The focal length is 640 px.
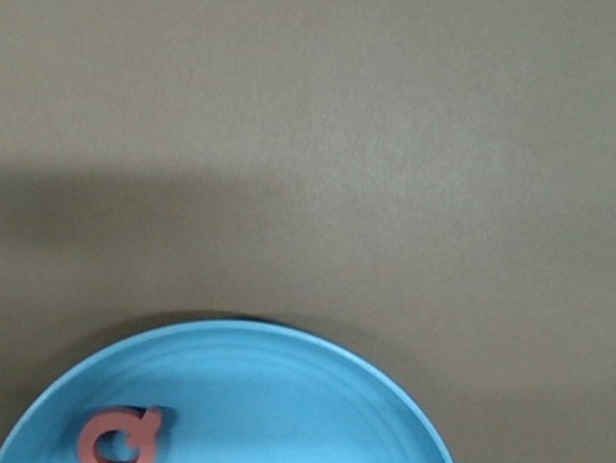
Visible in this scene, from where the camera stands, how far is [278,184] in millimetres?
259

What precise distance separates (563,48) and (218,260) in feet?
0.53

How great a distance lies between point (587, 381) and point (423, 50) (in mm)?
155

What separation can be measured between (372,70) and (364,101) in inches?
0.49

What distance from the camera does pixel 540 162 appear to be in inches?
10.72

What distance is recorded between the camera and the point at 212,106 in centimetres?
25.3

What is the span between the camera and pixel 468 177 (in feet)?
0.88

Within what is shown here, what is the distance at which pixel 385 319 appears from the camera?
26.8cm

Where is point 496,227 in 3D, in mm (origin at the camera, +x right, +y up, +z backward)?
(76, 1, -272)

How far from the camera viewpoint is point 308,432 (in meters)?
0.26

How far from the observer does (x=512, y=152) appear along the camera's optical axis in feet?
0.89

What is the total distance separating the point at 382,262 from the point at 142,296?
0.10 m

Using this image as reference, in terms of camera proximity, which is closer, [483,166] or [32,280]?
[32,280]

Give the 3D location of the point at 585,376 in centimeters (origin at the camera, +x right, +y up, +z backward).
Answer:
(11.8, -6.2, -28.1)

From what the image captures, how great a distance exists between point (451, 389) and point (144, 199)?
0.494 feet

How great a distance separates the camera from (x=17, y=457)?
230 mm

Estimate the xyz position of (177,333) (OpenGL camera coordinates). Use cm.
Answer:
(-4.8, -3.8, -23.2)

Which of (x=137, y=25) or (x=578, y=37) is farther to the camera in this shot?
(x=578, y=37)

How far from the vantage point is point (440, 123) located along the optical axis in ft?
0.87

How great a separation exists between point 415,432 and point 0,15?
228mm

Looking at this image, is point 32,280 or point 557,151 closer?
point 32,280
